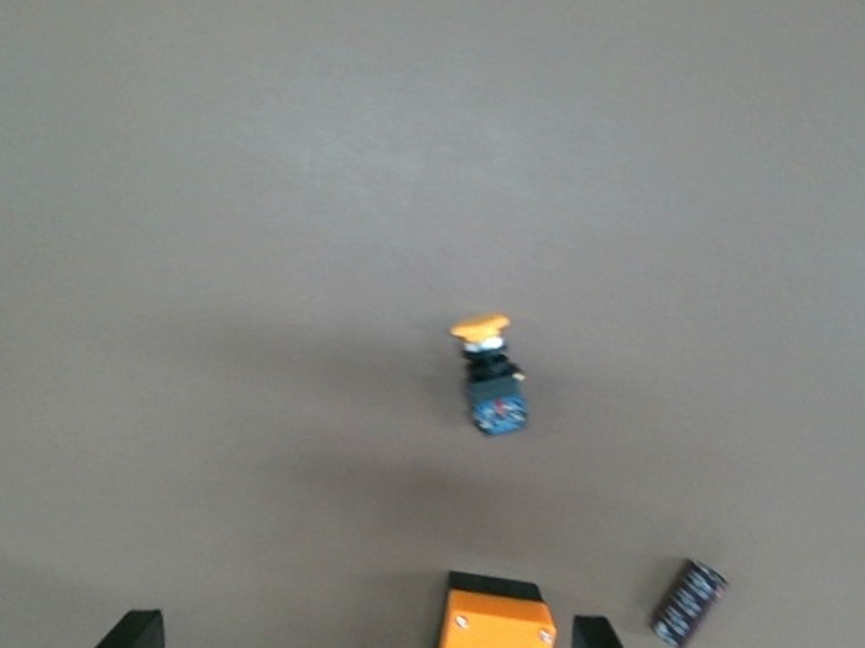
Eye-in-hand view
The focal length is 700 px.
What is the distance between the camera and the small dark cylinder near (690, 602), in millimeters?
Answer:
~510 millimetres
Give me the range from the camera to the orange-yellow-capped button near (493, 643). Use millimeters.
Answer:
~473 millimetres
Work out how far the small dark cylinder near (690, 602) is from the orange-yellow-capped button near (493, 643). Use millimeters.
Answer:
~155 millimetres
